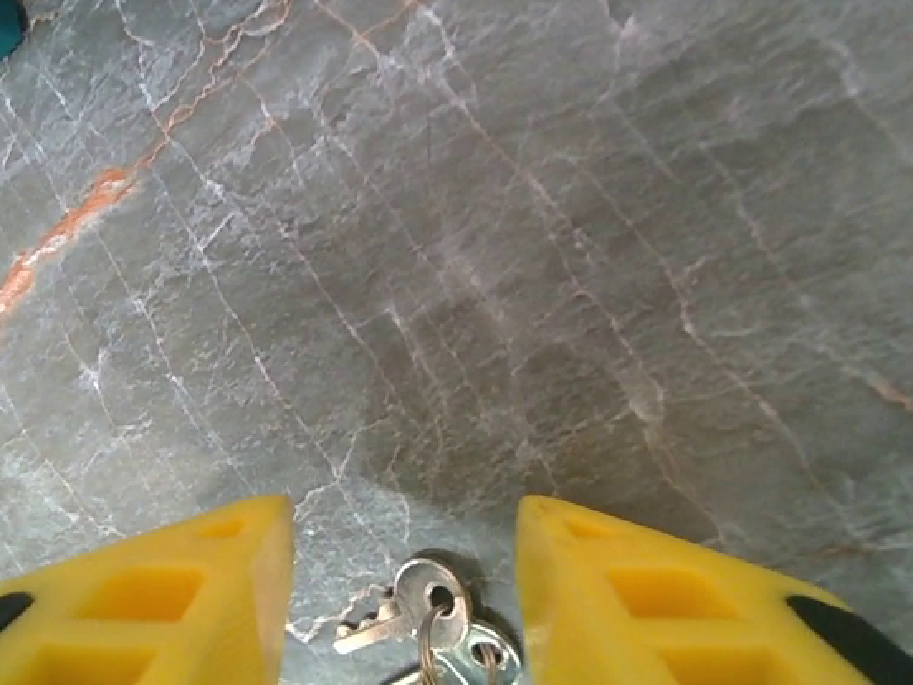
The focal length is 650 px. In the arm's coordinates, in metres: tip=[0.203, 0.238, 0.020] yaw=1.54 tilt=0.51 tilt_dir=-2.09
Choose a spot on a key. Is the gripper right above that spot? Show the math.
Key: at (397, 603)
Going straight down, the gripper lands at: (426, 501)
Gap right in the image ≈ -0.004 m
Gap up in the image ≈ -0.019 m
Image right, in the arm's axes = (cos(yaw), sin(yaw)) = (cos(1.54), sin(1.54)) = (0.031, 1.000)
Image up, in the arm's axes = (-sin(yaw), cos(yaw)) = (-1.000, 0.031)
Move = gap right * image right + gap up * image up = -0.004 * (0.031, 1.000) + (-0.019) * (-1.000, 0.031) = (0.019, -0.005) m
Goal = tip + move = (0.203, 0.238) + (0.019, -0.005) = (0.222, 0.233) m
Distance to move = sqrt(0.019^2 + (-0.005)^2) = 0.01965 m
Lined up (within 0.02 m)? 0.01965 < 0.02, so yes
